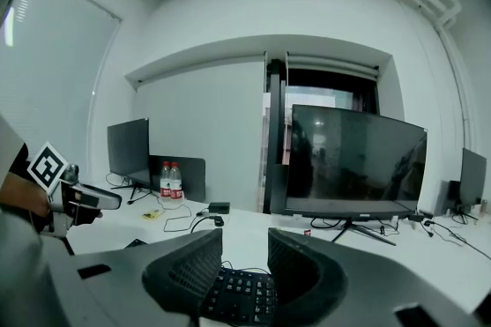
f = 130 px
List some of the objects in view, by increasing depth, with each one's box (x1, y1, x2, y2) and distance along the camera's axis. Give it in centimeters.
yellow card: [141, 210, 164, 220]; 49.5 cm
plastic water bottle: [169, 162, 182, 201]; 63.5 cm
plastic water bottle: [160, 161, 171, 199]; 64.4 cm
black computer monitor: [108, 118, 151, 188]; 64.4 cm
white roller blind: [286, 53, 379, 81]; 73.1 cm

